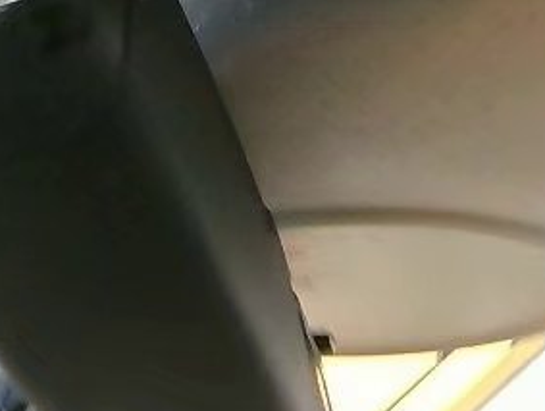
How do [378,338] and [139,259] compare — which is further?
[378,338]

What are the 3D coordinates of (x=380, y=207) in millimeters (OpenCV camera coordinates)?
(17, 0, 90)

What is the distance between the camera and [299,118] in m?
0.082

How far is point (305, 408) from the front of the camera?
79 millimetres

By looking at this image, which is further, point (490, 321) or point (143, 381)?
point (490, 321)

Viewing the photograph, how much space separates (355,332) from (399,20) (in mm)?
68

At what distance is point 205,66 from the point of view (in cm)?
6.4

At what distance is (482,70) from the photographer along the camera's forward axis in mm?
86

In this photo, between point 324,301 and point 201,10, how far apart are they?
6.0cm

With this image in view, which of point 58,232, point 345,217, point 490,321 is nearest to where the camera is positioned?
point 58,232

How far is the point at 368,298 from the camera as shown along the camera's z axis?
0.113 meters

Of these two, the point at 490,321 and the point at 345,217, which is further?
the point at 490,321

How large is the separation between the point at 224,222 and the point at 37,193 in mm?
19

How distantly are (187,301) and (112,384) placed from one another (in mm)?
15

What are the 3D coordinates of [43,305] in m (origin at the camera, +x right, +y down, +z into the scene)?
(-0.025, 0.011, 0.064)

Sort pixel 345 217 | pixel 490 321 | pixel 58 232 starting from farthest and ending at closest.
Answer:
1. pixel 490 321
2. pixel 345 217
3. pixel 58 232

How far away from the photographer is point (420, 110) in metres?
0.086

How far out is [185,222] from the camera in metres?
0.060

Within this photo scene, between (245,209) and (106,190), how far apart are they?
18 mm

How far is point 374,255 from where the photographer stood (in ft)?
0.331

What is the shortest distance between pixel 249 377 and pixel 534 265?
2.49 inches

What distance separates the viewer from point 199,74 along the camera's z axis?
6.3 centimetres

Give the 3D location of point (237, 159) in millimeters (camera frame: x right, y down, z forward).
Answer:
(-4, -6, 69)
